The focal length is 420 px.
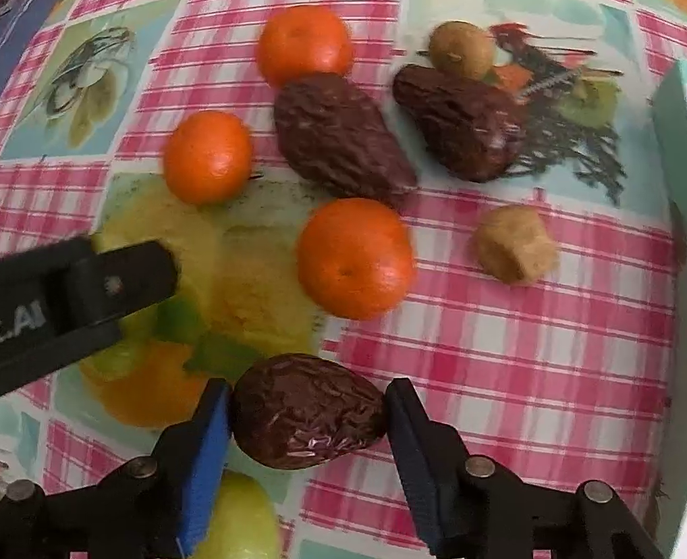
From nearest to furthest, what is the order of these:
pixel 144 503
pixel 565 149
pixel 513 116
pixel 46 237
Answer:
1. pixel 144 503
2. pixel 513 116
3. pixel 565 149
4. pixel 46 237

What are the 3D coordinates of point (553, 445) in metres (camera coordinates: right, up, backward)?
(0.070, -0.054, -0.116)

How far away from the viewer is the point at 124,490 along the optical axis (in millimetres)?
63

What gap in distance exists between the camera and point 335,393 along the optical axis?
111 millimetres

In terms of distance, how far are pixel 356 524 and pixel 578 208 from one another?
0.436 ft

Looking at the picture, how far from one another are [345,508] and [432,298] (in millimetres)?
75

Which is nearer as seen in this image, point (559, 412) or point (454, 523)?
point (454, 523)

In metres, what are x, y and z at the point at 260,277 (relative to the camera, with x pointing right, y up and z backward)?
(-0.029, 0.001, -0.145)

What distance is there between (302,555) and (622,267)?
15.0 cm

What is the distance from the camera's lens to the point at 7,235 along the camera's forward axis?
0.579 feet

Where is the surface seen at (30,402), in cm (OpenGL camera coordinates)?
(-14.9, -6.0, -15.1)

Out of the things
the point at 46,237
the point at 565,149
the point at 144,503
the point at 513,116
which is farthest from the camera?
the point at 46,237

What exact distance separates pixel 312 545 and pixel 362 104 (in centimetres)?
14.7

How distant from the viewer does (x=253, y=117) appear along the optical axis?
162mm

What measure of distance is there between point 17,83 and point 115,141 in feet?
0.52

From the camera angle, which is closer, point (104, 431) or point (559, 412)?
point (559, 412)

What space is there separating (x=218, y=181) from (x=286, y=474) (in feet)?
0.34

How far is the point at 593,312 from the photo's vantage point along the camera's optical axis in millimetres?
123

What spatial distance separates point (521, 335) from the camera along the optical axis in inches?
4.97

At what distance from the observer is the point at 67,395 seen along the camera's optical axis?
0.485ft

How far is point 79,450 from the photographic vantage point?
14.1 centimetres

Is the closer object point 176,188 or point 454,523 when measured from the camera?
point 454,523

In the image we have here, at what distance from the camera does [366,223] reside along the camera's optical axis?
0.374 feet
